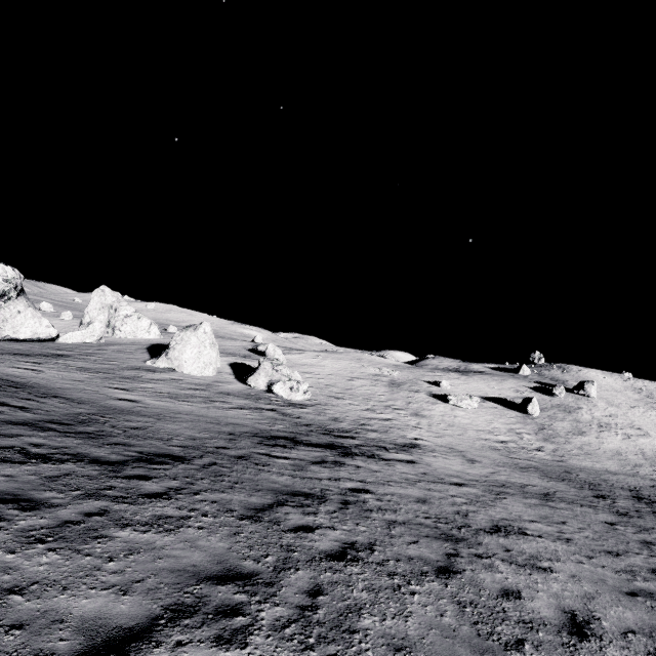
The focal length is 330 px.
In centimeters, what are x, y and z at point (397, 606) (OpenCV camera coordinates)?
(109, 438, 516)

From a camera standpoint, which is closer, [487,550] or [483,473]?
[487,550]

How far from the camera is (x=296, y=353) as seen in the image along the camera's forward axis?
51.0 metres

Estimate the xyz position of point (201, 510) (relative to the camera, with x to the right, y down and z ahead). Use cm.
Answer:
(-265, 384, 688)

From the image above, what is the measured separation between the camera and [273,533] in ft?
21.6

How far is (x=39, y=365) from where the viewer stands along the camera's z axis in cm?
2061

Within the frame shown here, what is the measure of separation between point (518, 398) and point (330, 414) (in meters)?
33.4

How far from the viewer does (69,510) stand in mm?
5789

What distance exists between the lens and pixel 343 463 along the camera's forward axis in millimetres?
13172

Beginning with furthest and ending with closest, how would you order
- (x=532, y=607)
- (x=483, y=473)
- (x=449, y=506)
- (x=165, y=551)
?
1. (x=483, y=473)
2. (x=449, y=506)
3. (x=532, y=607)
4. (x=165, y=551)

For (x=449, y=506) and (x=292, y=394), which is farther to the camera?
(x=292, y=394)

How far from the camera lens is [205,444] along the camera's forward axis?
1183 cm

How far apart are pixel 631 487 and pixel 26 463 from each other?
100ft

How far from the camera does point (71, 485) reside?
6.74 metres

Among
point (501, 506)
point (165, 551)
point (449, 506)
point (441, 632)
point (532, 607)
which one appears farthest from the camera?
point (501, 506)

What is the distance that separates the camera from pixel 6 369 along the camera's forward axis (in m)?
17.4

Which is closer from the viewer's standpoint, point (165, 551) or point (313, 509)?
point (165, 551)

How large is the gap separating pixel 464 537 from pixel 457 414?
28.9 metres

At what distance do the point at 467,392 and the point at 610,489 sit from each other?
26214mm

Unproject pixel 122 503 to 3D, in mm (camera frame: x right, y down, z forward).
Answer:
(-4043, 3458, 6453)

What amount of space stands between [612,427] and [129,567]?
161 feet

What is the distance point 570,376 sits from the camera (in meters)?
66.2

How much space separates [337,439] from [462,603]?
1222 centimetres
